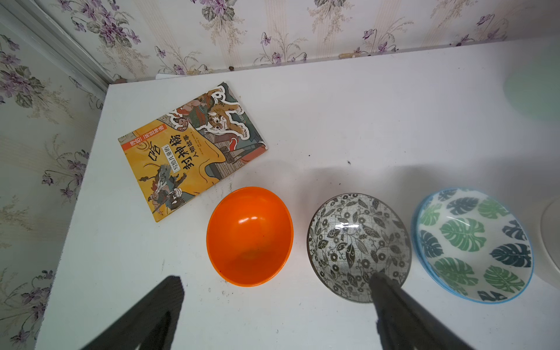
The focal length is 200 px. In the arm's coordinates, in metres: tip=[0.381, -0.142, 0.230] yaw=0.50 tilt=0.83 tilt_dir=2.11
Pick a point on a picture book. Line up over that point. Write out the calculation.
Picture book: at (201, 141)
Where the gripper would land: (282, 264)
Error right in the picture ≈ -0.153 m
Error up in the picture ≈ 0.198 m
Picture right, in the arm's axes = (cos(yaw), sin(yaw)) = (cos(0.50), sin(0.50)) = (0.878, 0.479)
Picture up, in the arm's axes = (-sin(yaw), cos(yaw)) = (-0.479, 0.878)
Move = error right * picture right + error up * picture up = -0.153 * (0.878, 0.479) + 0.198 * (-0.479, 0.878) = (-0.229, 0.101) m
Target = tip + move = (0.381, -0.142) + (-0.229, 0.101) = (0.152, -0.041) m
Length of the move = sqrt((-0.229)^2 + 0.101^2) = 0.250 m
Lined up to begin with (within 0.02 m)? 0.250 >= 0.02, so no
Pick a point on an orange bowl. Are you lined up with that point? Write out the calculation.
Orange bowl: at (249, 234)
Where the gripper would land: (282, 264)
Error right in the picture ≈ -0.049 m
Error up in the picture ≈ 0.037 m
Picture right, in the arm's axes = (cos(yaw), sin(yaw)) = (cos(0.50), sin(0.50)) = (0.878, 0.479)
Picture up, in the arm's axes = (-sin(yaw), cos(yaw)) = (-0.479, 0.878)
Move = error right * picture right + error up * picture up = -0.049 * (0.878, 0.479) + 0.037 * (-0.479, 0.878) = (-0.061, 0.009) m
Target = tip + move = (0.381, -0.142) + (-0.061, 0.009) = (0.320, -0.133) m
Length of the move = sqrt((-0.061)^2 + 0.009^2) = 0.062 m
Lined up (within 0.02 m)? 0.062 >= 0.02, so no
